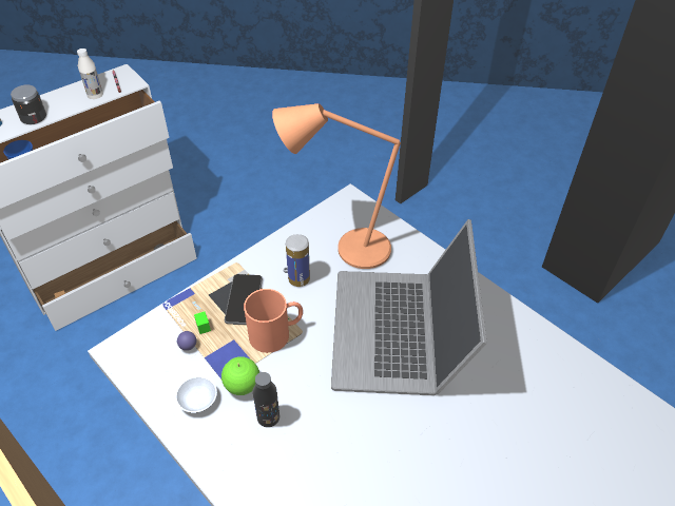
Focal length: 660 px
Checking the laptop @ (409, 325) against the bottle @ (266, 401), the one with less depth is the bottle.
Looking through the camera, the spot at (284, 447) is about 1.31 meters away.
From the lens, the can @ (297, 259) is about 1.51 meters away.
